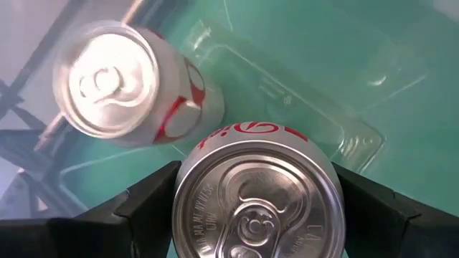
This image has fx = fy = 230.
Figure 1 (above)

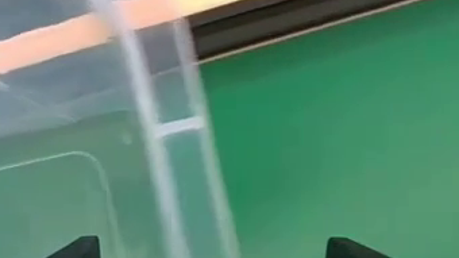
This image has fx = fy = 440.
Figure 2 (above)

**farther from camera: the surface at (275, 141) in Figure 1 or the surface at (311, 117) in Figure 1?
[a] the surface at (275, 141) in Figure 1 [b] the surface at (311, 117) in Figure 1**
b

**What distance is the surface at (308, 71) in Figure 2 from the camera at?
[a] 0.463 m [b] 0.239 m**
b

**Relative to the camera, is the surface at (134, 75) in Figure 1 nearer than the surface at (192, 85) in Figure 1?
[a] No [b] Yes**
b

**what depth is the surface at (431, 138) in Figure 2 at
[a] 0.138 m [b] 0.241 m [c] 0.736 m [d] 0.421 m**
b

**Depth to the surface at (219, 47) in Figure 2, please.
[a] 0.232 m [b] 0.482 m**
a

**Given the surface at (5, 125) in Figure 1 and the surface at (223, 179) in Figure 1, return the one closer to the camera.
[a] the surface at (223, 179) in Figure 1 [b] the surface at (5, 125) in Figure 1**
a

